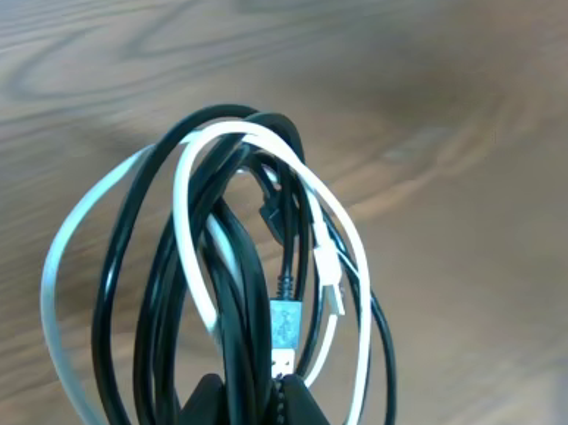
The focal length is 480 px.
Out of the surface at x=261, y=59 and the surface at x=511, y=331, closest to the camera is the surface at x=511, y=331.
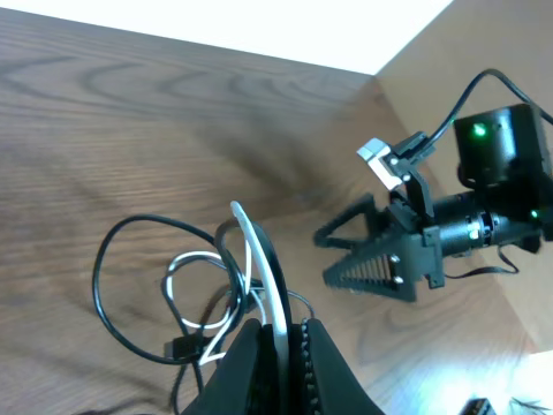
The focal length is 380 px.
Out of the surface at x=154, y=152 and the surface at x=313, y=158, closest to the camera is the surface at x=154, y=152.
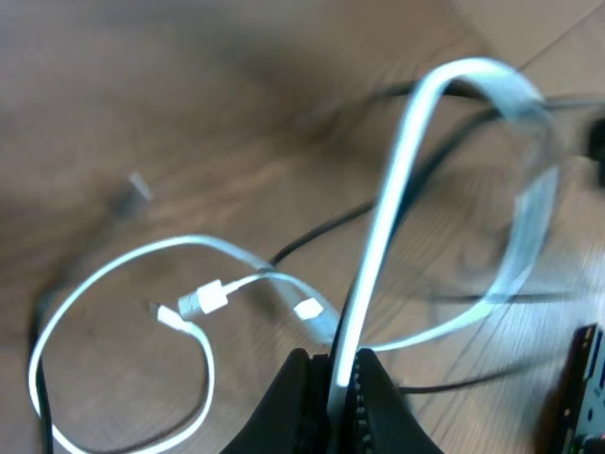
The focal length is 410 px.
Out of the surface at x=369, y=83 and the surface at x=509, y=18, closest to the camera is the surface at x=369, y=83.
